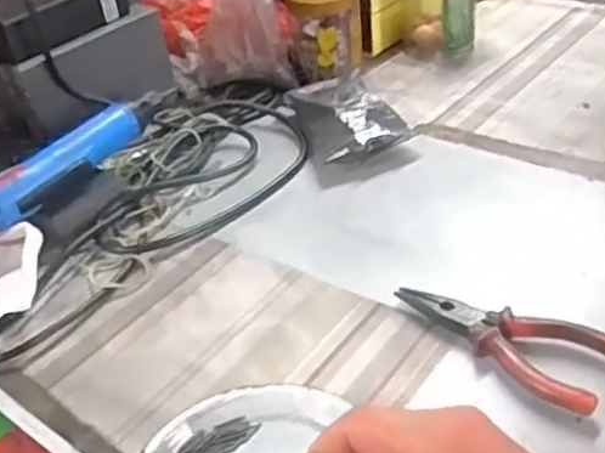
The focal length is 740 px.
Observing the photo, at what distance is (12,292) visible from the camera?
0.530 m

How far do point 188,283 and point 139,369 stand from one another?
3.43 inches

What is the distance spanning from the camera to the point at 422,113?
0.740 m

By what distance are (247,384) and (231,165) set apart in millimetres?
277

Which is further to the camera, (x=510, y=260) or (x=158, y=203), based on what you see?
(x=158, y=203)

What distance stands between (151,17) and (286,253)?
12.20 inches

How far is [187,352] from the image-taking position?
0.477 metres

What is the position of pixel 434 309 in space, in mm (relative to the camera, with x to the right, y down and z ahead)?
(85, 53, 473)

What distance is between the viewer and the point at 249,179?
0.648 meters

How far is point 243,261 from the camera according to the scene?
0.553 meters

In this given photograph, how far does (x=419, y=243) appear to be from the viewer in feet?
1.829

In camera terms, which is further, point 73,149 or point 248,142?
point 248,142

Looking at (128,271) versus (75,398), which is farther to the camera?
(128,271)

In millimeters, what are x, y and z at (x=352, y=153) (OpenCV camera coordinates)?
(43, -62, 643)

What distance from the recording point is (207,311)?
50.8cm

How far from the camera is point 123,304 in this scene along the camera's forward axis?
20.81 inches

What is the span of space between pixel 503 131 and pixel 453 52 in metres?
0.199

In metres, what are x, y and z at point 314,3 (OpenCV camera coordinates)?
(0.012, -0.222, 0.755)

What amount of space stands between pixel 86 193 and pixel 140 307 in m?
0.132

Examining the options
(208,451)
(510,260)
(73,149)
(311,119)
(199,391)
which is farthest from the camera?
(311,119)

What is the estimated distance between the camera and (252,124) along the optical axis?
0.730 m

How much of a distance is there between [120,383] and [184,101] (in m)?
0.397

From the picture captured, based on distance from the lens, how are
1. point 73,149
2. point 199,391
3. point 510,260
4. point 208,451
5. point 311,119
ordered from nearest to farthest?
point 208,451 < point 199,391 < point 510,260 < point 73,149 < point 311,119
